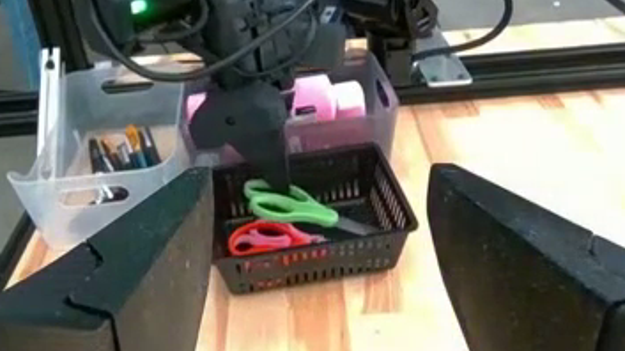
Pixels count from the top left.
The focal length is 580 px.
How big is the sideways gap from the hand to the black slatted basket located at column 346, row 179, and which way in cm? Roughly is fine. 5 right
How far ahead, along the approach direction, is the green scissors located at column 294, row 208 from the gripper fingers in cm? Roughly is fine. 32
Suppose you drive the end effector forward by 20 cm. Would you still come up short of the black slatted basket located at column 346, row 179? Yep
